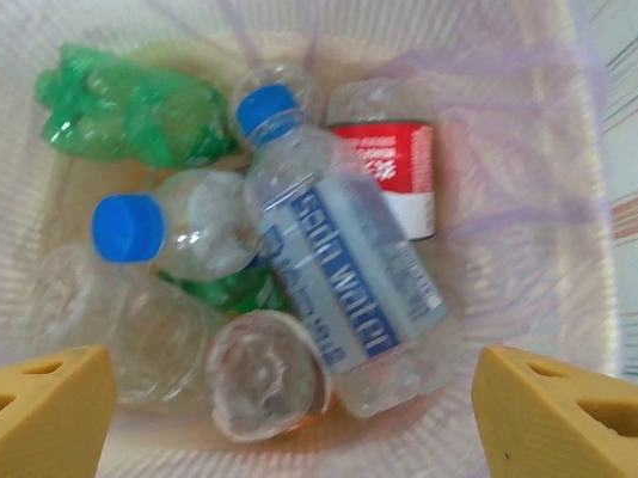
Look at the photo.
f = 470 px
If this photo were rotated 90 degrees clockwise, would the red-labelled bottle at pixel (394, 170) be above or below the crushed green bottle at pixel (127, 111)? below
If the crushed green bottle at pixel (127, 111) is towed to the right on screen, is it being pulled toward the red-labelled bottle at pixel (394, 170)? yes
